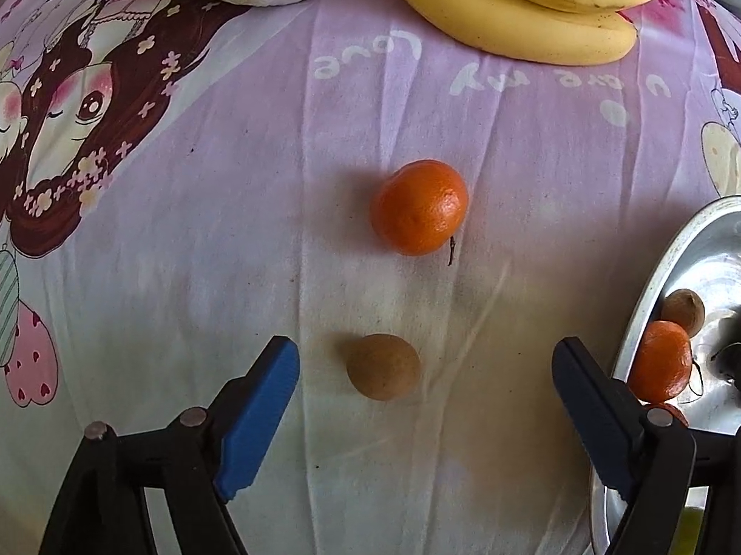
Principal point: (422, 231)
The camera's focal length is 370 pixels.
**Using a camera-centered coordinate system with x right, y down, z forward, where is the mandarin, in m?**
(-0.001, -0.012, 0.125)

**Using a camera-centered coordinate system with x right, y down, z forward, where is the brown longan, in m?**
(-0.013, 0.043, 0.122)

